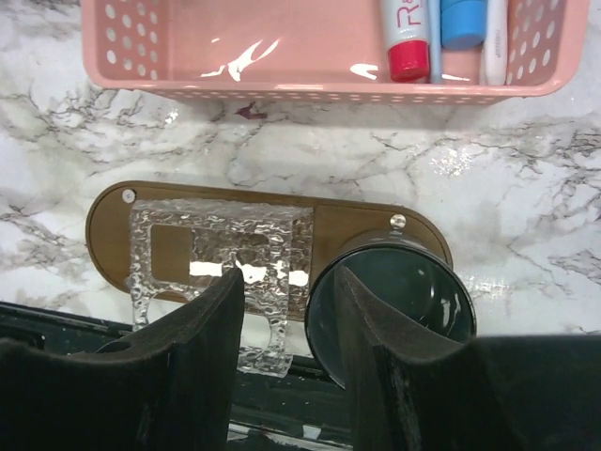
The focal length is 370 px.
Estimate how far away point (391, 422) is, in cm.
6.2
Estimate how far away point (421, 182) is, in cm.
29.3
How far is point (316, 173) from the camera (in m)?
0.307
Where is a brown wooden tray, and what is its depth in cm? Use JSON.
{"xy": [341, 220], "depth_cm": 28.1}
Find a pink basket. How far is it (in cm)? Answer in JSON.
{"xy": [174, 49], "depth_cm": 31.2}
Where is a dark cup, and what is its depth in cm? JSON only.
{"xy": [391, 262], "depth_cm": 26.9}
